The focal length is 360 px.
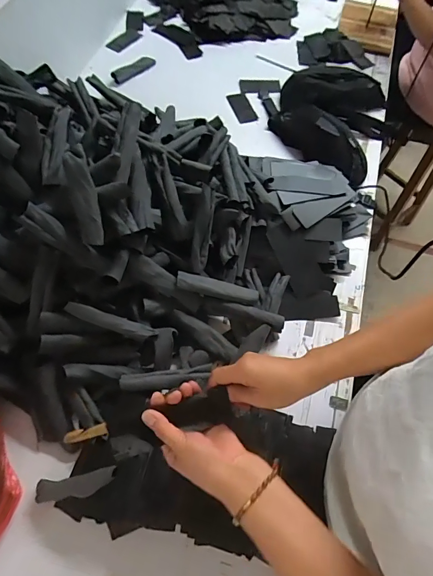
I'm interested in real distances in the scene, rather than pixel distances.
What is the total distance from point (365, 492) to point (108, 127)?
0.60m

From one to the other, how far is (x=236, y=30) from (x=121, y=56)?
1.177 ft

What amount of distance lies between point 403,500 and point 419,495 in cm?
1.6

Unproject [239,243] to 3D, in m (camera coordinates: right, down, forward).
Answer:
(0.045, -0.087, 0.707)

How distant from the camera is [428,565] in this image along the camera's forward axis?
0.21 meters

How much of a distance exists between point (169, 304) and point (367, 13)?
1263 mm

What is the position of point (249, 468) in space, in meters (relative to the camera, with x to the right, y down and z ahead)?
(0.036, 0.200, 0.395)

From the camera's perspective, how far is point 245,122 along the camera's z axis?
3.184 ft

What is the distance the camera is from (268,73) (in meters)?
1.06

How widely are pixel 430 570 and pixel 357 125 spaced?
96.6 cm

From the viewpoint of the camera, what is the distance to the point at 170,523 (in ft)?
1.61

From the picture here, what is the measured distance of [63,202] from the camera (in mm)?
555

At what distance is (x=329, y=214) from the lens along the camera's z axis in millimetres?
742

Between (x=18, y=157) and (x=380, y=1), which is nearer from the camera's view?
(x=18, y=157)

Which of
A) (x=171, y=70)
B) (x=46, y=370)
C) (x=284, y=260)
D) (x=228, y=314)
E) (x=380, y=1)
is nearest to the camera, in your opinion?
(x=46, y=370)

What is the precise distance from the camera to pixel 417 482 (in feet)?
0.77

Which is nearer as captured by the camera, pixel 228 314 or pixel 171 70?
pixel 228 314

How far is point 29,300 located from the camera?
56.4cm

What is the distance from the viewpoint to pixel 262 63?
3.510 ft

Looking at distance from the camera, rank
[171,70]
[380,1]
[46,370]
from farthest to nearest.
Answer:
[380,1]
[171,70]
[46,370]

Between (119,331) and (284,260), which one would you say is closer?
(119,331)

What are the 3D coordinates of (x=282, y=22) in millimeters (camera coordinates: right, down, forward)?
(210, -847, 1136)

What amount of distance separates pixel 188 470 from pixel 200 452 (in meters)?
0.03
